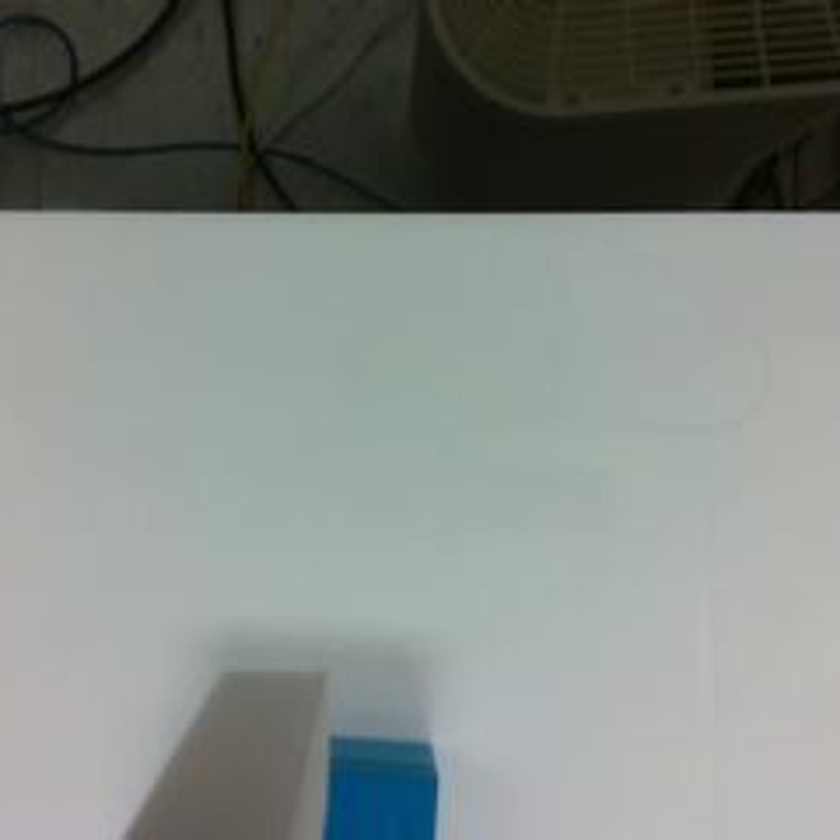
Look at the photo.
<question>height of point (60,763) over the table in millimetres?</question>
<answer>0 millimeters.</answer>
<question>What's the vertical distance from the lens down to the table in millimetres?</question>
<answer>308 millimeters.</answer>
